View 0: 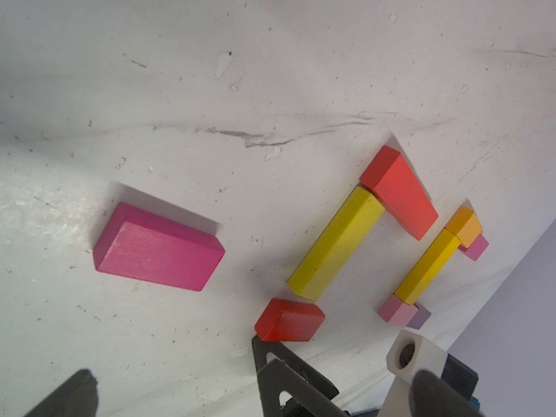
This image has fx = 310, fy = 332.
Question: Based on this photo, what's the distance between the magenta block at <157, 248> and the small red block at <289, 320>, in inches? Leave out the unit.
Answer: 5.5

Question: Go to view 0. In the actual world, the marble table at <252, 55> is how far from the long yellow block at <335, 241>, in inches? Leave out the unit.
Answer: 5.3

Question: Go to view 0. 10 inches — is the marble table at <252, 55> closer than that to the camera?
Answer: yes

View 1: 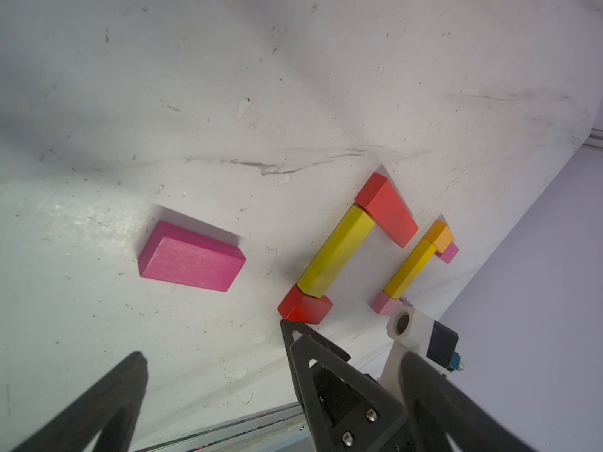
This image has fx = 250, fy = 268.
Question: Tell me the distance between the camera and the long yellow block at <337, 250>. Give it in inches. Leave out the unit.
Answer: 9.3

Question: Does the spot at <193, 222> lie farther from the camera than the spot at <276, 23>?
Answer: yes

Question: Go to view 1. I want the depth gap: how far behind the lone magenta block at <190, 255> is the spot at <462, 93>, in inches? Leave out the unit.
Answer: 4.4

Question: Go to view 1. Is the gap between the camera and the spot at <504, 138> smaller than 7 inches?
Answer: no

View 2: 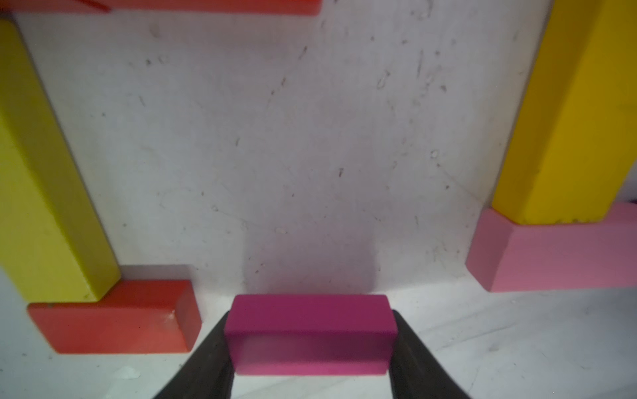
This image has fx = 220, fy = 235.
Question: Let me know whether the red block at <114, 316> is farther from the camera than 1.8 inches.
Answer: yes

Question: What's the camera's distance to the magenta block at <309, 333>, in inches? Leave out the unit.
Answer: 3.1

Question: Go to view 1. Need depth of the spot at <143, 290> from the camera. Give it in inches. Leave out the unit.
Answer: 6.0

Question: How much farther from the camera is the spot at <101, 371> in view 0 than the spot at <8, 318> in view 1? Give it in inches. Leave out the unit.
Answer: 2.8

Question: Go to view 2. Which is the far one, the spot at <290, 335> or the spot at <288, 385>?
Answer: spot at <288, 385>

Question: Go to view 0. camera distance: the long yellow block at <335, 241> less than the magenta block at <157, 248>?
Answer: no

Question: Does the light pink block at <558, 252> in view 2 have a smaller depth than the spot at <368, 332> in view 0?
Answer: yes

